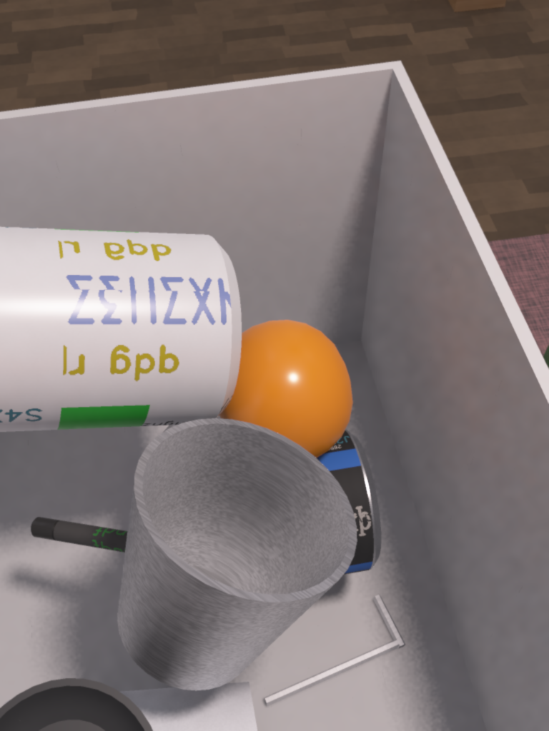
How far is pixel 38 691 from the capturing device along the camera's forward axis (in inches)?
13.32

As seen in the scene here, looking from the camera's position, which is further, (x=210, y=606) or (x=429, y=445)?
(x=429, y=445)

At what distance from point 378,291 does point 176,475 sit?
22.1cm

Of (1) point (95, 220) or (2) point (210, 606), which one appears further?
(1) point (95, 220)

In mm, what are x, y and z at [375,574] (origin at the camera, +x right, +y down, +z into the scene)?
(59, 121, 476)

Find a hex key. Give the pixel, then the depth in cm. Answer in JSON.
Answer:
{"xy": [348, 663], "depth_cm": 44.2}

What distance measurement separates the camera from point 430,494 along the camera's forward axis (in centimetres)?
46.0

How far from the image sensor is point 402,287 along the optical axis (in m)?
0.447

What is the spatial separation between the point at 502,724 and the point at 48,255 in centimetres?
30.4

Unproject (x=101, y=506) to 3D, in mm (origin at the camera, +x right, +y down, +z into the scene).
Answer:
(-106, 87, 504)

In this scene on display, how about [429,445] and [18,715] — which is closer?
[18,715]

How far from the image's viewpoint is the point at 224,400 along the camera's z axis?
0.347 metres

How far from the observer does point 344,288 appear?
1.732 ft

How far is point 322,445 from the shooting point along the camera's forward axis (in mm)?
375

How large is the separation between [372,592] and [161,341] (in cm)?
22.5

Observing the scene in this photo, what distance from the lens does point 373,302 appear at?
52.1 centimetres

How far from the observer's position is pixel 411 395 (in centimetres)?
46.6

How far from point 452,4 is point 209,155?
2093 millimetres
